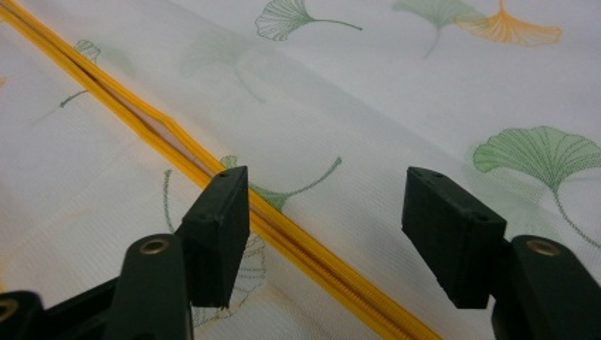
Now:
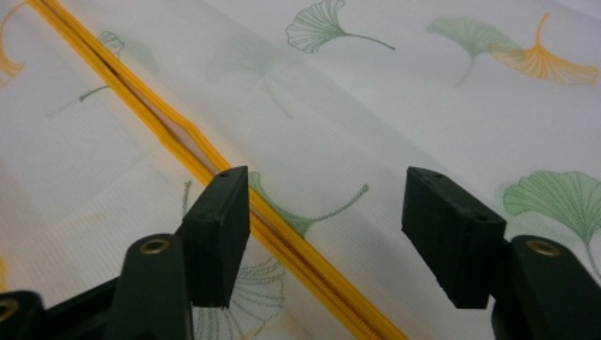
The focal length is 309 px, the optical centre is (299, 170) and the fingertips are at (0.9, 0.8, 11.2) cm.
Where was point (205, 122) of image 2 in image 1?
[182, 115]
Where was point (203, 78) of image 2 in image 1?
[178, 74]
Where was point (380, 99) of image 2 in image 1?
[350, 77]
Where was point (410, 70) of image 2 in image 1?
[378, 47]
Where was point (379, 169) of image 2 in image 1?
[352, 142]
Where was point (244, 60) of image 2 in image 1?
[215, 53]
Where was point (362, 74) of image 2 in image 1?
[331, 55]
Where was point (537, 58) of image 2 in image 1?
[502, 24]
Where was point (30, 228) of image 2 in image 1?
[20, 228]
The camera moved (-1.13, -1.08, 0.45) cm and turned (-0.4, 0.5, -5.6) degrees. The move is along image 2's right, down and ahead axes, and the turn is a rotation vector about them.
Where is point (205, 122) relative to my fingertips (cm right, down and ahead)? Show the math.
Match in image 1: (182, 115)
Lens distortion: small
Corrected for the turn = (182, 115) rotated by (0.4, -0.5, 5.6) degrees = (185, 101)
Shift in y = 101 − 122 = -21 px
Pixels from centre = 101 − 170 = -69 px
Depth = (focal length × move down − pixels from centre × move ahead) ÷ shift = (309 × (-1.08) − (-69) × 0.45) ÷ (-21) = (-333.72 − (-31.05)) ÷ (-21) = -302.67 ÷ (-21) = 14.4 cm
Right of the camera = (x − centre x) × depth ÷ focal length = (205 − 299) × 14.4 ÷ 309 = -4.4 cm
Down from the camera = (y − centre y) × depth ÷ focal length = (122 − 170) × 14.4 ÷ 309 = -2.2 cm
From the fingertips = (right, down, depth) − fingertips = (-4.4, -2.2, 14.4) − (0.9, 0.8, 11.2) = (-5.3, -3.0, 3.2) cm
Between the fingers? no
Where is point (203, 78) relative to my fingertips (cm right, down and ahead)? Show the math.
Match in image 1: (178, 74)
Lens distortion: small
Corrected for the turn = (178, 74) rotated by (0.4, -0.5, 5.6) degrees = (185, 60)
Shift in x = 185 − 203 = -18 px
Pixels from centre = 185 − 299 = -114 px
Depth = (focal length × move right − pixels from centre × move ahead) ÷ shift = (309 × (-1.13) − (-114) × 0.45) ÷ (-18) = (-349.17 − (-51.3)) ÷ (-18) = -297.87 ÷ (-18) = 16.5 cm
Right of the camera = (x − centre x) × depth ÷ focal length = (203 − 299) × 16.5 ÷ 309 = -5.1 cm
Down from the camera = (y − centre y) × depth ÷ focal length = (78 − 170) × 16.5 ÷ 309 = -4.9 cm
From the fingertips = (right, down, depth) − fingertips = (-5.1, -4.9, 16.5) − (0.9, 0.8, 11.2) = (-6.0, -5.7, 5.3) cm
Between the fingers? no
